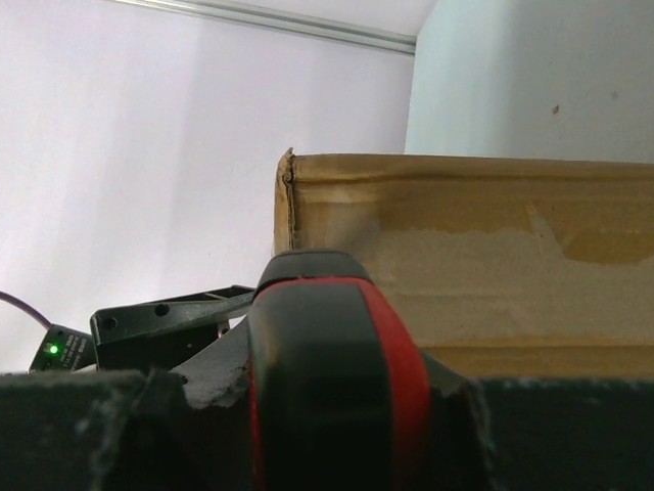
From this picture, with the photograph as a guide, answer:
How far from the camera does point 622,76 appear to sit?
12.35 inches

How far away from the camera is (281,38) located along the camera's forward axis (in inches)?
36.51

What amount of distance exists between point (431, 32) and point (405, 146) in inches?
8.96

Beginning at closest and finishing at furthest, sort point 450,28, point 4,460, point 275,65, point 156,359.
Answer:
point 4,460
point 156,359
point 450,28
point 275,65

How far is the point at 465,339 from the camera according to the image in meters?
0.196

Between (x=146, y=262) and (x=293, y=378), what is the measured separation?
86.1cm

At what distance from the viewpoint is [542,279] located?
0.201 meters

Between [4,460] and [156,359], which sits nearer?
[4,460]

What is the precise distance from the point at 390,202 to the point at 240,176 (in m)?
0.730

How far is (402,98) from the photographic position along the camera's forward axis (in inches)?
37.48

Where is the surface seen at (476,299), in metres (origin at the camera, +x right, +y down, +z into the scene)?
(0.067, 0.024, 0.198)

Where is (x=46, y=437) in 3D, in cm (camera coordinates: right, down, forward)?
(-2.1, 1.4, 3.2)

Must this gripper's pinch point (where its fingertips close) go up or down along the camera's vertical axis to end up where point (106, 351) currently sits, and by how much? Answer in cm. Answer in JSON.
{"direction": "down", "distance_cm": 4.9}

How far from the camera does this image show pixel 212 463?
0.199 feet

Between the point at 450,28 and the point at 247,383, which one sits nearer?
the point at 247,383

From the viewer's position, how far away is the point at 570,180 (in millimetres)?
211

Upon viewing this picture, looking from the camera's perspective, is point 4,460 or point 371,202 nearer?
point 4,460

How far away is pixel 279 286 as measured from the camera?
8.6cm

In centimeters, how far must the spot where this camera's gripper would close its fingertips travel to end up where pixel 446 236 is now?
8.0

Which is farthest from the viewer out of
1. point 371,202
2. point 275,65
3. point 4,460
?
point 275,65

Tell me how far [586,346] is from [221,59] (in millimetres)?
889

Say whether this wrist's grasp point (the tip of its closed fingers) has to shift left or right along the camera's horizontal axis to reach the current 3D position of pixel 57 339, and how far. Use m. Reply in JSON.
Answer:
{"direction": "left", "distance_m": 0.202}

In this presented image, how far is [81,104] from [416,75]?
663 millimetres

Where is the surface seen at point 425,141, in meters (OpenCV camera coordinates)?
(0.166, -0.175, 0.747)

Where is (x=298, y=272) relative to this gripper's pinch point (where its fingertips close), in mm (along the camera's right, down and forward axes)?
(-2, -12, -51)

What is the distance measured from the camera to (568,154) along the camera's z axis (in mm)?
362

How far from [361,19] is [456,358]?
0.866 meters
